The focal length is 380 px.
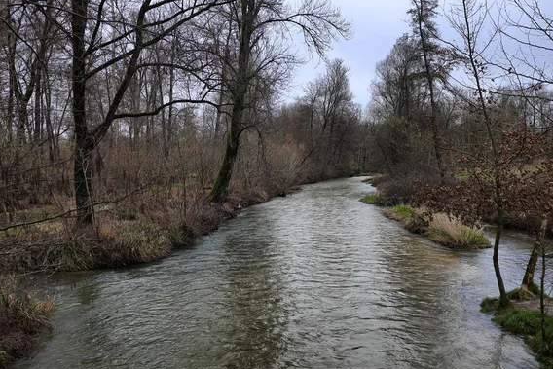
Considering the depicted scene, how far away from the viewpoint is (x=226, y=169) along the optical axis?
755 inches

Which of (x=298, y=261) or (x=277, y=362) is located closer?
(x=277, y=362)

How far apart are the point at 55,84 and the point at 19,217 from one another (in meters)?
7.64

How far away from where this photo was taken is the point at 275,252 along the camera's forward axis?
39.2ft

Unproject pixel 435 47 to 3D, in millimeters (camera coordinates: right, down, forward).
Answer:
(3315, -2859, 7925)

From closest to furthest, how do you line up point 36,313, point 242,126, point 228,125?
point 36,313, point 242,126, point 228,125

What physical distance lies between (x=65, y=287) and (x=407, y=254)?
9.29 metres

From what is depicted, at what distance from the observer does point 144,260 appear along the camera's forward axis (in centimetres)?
1086

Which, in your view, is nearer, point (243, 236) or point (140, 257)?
point (140, 257)

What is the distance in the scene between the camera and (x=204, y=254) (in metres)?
11.8

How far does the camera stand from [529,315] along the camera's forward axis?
6.18 metres

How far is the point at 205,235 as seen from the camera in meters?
14.7

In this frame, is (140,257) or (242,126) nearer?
(140,257)

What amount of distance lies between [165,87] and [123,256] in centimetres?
2157

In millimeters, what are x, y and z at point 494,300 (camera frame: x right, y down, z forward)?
(4194, 2234, 7316)

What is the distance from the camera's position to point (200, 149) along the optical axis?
20.4 meters

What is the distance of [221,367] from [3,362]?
302cm

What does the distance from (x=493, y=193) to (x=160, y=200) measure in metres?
11.2

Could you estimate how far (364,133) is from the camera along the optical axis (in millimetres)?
60783

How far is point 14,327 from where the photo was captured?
5975 mm

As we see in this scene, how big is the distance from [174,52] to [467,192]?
8.00 meters

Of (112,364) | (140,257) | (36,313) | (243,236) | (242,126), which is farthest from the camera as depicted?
(242,126)

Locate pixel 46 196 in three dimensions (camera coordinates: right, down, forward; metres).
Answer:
(-5.49, 0.28, 9.06)
